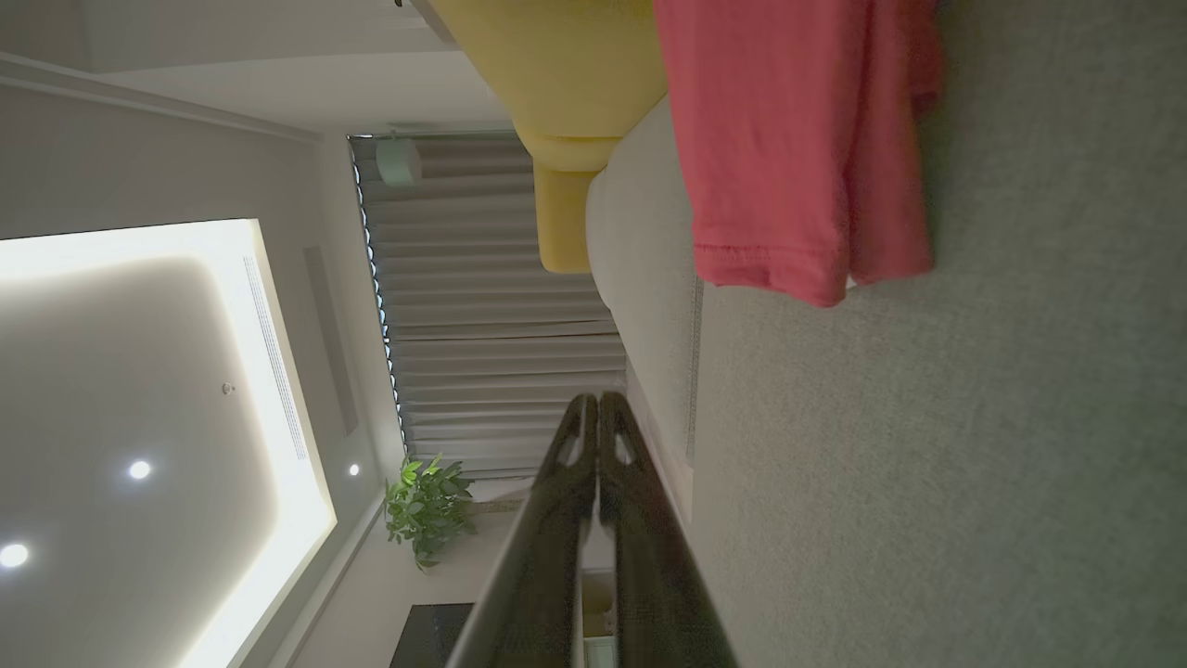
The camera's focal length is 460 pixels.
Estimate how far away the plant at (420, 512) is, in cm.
343.6
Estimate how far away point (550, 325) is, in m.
3.81
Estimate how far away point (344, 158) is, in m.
3.27
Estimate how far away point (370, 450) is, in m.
4.08
